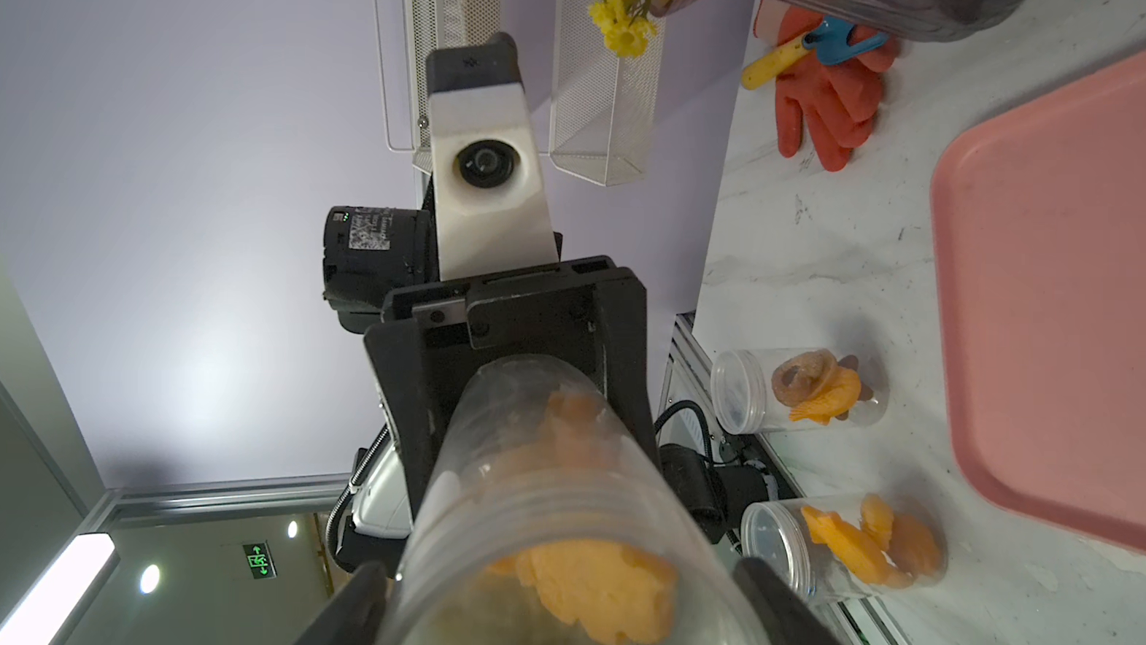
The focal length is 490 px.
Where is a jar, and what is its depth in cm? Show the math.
Pixel: (772, 385)
Edges: (711, 394), (874, 382)
Size in the image = sqrt((874 - 711)^2 + (394 - 382)^2) = 163 px
True size: about 13.0 cm
Distance = focal length * true size / size in the image = 490 * 13.0 / 163 = 39.1 cm
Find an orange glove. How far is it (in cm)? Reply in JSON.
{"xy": [831, 93], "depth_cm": 42.6}
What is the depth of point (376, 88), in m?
0.595
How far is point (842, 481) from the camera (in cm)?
45.0
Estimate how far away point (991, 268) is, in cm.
30.8
